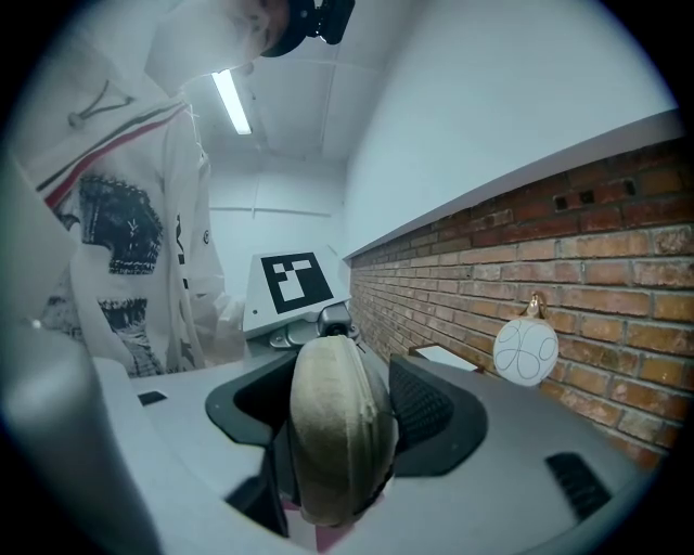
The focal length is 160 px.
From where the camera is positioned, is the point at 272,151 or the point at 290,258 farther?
the point at 272,151

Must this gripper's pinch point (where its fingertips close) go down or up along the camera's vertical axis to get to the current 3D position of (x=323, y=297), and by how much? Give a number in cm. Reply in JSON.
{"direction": "up", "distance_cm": 3.5}

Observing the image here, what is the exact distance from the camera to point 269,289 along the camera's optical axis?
0.398ft

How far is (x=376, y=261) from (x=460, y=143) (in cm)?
118.0

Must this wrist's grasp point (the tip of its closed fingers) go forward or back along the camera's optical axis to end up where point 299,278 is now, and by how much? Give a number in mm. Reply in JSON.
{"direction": "forward", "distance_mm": 31}

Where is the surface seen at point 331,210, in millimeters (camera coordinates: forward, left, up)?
(2475, 261, 1032)

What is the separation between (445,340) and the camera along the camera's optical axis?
0.612 m

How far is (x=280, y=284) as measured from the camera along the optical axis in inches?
5.00

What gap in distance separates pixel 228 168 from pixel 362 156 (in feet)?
6.825

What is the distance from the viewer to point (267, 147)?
2116 millimetres

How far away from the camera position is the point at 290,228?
2316 mm

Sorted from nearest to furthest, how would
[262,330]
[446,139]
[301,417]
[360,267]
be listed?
[301,417]
[262,330]
[446,139]
[360,267]

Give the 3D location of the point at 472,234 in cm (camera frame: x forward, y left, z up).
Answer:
(52.2, -47.1, 15.6)

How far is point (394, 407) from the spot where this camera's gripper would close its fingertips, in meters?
0.050

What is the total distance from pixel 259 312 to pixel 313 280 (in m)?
0.053

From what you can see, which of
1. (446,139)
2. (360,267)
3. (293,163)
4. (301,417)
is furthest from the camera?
(293,163)

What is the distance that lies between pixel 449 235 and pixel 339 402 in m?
0.776

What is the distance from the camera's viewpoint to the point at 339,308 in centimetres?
13.7

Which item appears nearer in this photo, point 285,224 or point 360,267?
point 360,267

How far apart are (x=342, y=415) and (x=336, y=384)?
0.049 ft

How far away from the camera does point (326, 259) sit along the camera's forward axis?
16.0 cm

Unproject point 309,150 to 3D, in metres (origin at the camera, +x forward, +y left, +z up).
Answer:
(2.261, 0.627, 2.070)

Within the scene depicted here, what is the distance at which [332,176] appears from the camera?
245.4cm

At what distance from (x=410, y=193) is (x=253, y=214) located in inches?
89.49

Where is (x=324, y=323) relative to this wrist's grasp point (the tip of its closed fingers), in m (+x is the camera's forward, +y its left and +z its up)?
(0.021, 0.012, 0.015)

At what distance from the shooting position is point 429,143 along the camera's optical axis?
55.2cm

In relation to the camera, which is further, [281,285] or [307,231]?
[307,231]
